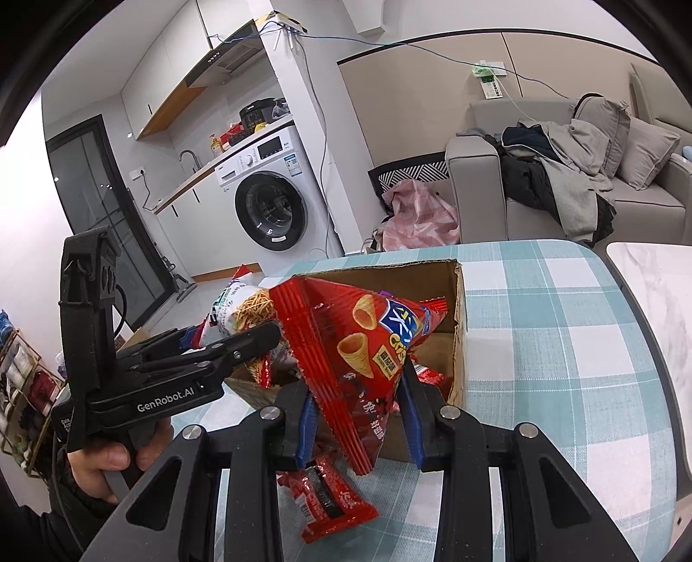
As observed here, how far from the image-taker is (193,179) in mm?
1873

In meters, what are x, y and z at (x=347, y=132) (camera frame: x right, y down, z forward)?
(-0.081, -1.240, 1.691)

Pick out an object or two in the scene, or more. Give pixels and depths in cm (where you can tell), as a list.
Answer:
- red cone-snack bag [359,346]: 8.4 cm
- white marble side table [658,277]

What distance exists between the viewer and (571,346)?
245 mm

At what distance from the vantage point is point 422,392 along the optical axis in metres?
0.09

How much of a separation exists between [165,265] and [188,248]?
367mm

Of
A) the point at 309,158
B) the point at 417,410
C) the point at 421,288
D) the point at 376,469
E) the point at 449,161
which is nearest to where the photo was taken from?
the point at 417,410

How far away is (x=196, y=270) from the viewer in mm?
2695

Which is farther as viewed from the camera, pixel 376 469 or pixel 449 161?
pixel 449 161

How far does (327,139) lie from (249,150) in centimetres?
56.4

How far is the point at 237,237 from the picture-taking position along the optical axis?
2150mm

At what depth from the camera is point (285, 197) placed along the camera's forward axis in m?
1.66

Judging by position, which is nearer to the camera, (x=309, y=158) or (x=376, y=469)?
(x=376, y=469)

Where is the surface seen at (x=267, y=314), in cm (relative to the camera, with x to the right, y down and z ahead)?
(-7.7, 1.3, 21.6)

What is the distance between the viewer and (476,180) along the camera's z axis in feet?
3.04

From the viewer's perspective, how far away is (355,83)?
5.617 feet

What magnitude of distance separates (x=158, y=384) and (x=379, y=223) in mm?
2163

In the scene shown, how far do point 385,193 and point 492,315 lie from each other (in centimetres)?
200.9
